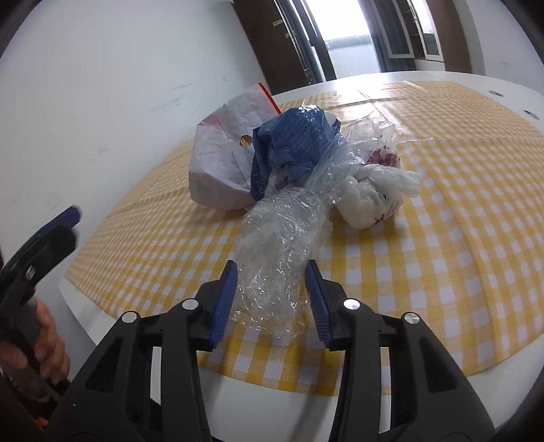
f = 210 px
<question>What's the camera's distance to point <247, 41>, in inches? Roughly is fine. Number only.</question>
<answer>66</answer>
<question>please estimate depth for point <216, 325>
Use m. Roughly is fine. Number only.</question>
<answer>0.07</answer>
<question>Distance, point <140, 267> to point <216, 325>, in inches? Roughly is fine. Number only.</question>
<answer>9</answer>
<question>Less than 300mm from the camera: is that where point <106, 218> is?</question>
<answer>No.</answer>
